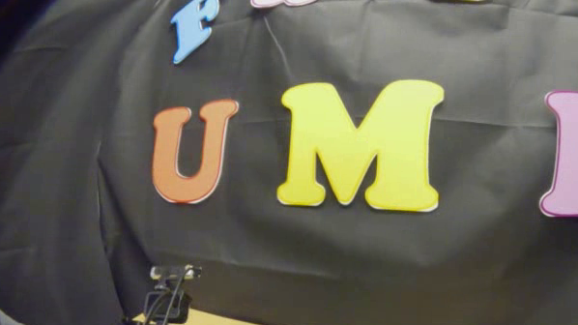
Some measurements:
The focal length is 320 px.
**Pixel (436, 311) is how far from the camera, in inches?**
~20.8 inches

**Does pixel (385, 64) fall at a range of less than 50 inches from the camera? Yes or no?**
yes

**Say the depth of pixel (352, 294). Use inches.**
~24.0 inches

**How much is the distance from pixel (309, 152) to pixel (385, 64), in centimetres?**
~27.4 centimetres

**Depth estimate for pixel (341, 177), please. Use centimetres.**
~63.9 centimetres

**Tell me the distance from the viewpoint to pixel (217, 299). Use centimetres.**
~74.4 centimetres

